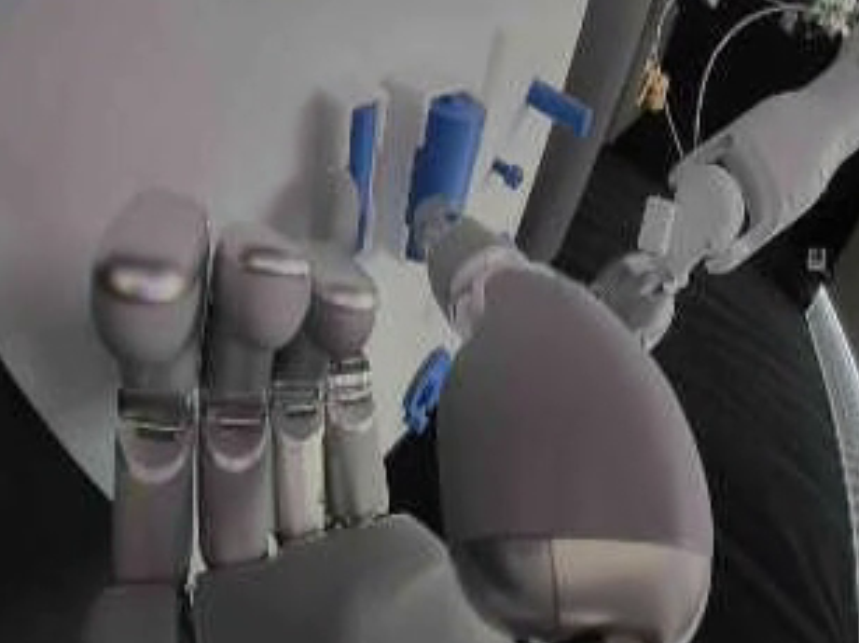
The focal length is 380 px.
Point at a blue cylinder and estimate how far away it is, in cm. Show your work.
Pixel: (443, 166)
Edge pixels: (411, 169), (469, 183)
Size in pixels = sqrt((469 - 411)^2 + (183 - 169)^2) = 60 px
Real size: about 2.4 cm
Distance from the camera = focal length * real size / size in pixels = 380 * 2.4 / 60 = 15.2 cm
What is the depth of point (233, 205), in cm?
11.3
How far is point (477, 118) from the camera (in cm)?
13.8
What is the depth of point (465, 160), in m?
0.145
